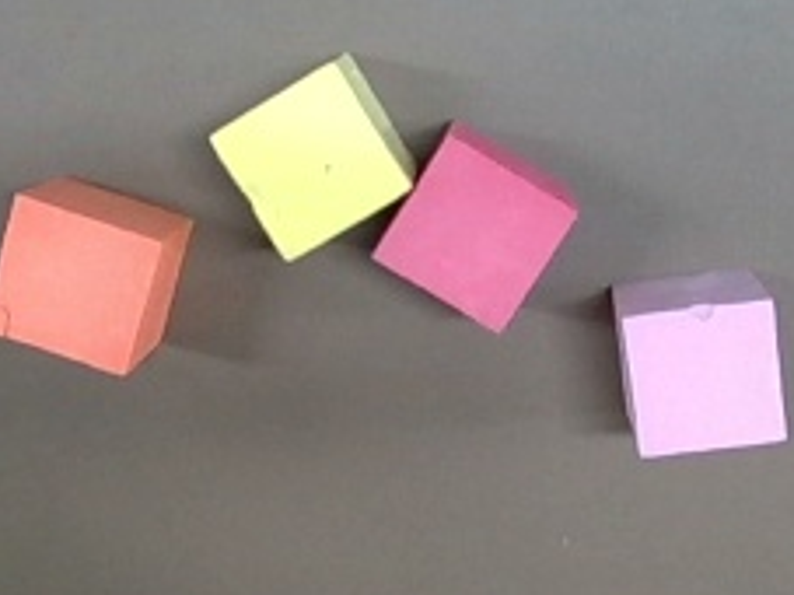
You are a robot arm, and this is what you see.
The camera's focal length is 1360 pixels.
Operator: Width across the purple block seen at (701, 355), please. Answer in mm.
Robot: I'd put it at 60 millimetres.
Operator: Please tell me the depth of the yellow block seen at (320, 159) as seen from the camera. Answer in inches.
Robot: It's 20.7 inches away.
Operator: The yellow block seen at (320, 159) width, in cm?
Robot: Maybe 6.3 centimetres.
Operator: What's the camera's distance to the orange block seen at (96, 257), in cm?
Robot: 53.8 centimetres or so.
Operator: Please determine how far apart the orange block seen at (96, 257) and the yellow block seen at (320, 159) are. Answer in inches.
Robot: Roughly 3.9 inches in a straight line.
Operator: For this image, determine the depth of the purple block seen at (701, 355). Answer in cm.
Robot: About 53.4 centimetres.
